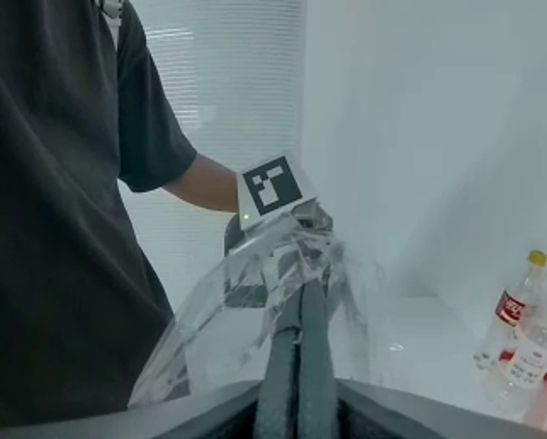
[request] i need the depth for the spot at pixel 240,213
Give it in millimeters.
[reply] 277 mm
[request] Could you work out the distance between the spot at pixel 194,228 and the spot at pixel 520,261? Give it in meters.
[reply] 1.444 m
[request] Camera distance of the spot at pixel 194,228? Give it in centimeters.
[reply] 146.7 cm
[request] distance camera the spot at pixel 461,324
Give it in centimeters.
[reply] 45.6 cm
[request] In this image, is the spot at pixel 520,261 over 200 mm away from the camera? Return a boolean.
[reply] true
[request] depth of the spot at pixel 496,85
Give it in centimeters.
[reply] 35.9 cm
